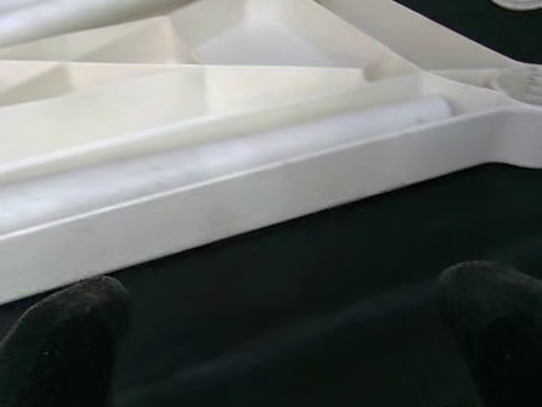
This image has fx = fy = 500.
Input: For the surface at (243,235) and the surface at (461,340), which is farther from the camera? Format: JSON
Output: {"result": "surface at (243,235)"}
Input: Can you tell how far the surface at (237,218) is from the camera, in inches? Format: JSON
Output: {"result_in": 7.9}
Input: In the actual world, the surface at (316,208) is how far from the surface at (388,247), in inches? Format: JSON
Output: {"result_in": 1.3}
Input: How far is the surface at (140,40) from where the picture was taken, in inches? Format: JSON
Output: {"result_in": 13.3}
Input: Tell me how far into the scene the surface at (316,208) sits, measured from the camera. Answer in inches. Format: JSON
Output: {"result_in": 8.3}
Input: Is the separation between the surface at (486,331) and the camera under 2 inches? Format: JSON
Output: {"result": false}
